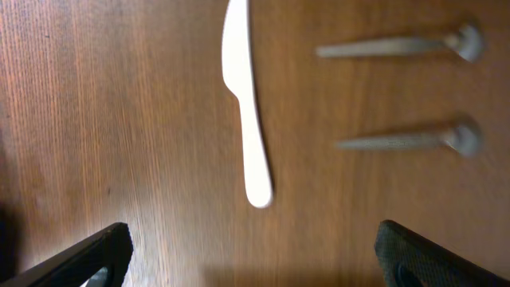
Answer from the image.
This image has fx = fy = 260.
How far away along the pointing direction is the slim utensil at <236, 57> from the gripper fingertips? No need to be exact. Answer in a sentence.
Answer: Only counting the approach direction, the slim utensil at <236, 57> is forward of the fingertip plane by 15 cm.
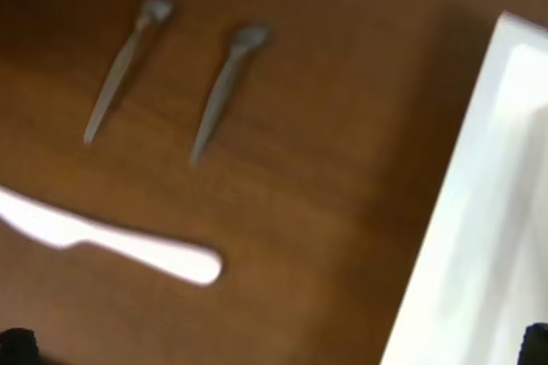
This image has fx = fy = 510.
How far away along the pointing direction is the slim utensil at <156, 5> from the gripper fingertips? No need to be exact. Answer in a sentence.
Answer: Only counting the approach direction, the slim utensil at <156, 5> is forward of the fingertip plane by 35 cm.
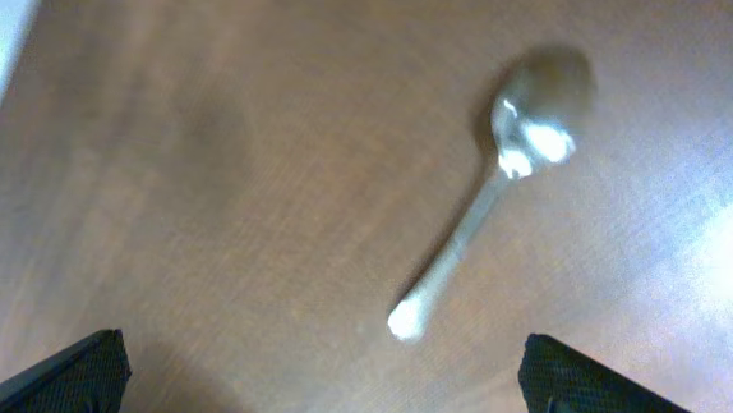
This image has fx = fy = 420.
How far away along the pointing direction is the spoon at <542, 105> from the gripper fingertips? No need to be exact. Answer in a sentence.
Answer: Only counting the approach direction, the spoon at <542, 105> is forward of the fingertip plane by 15 cm.
